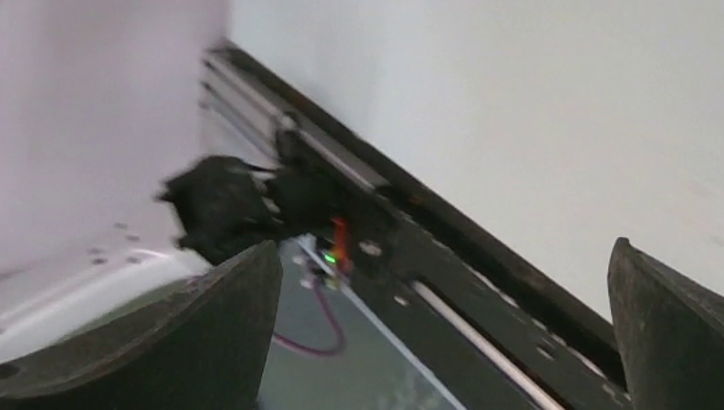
### What's the depth of point [530, 38] in this frame? Measure in inches.
roughly 15 inches

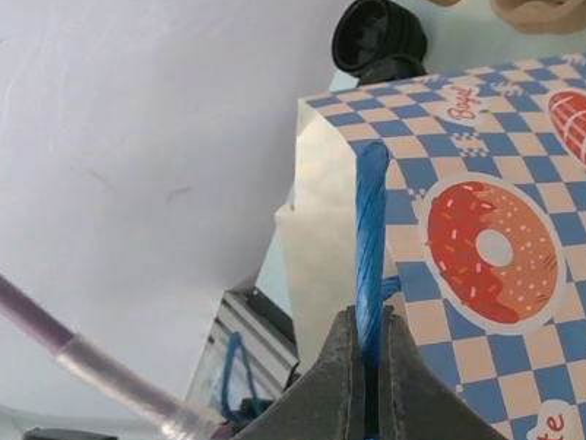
### What's the depth of point [377, 8] in this frame? Measure in inches.
roughly 27 inches

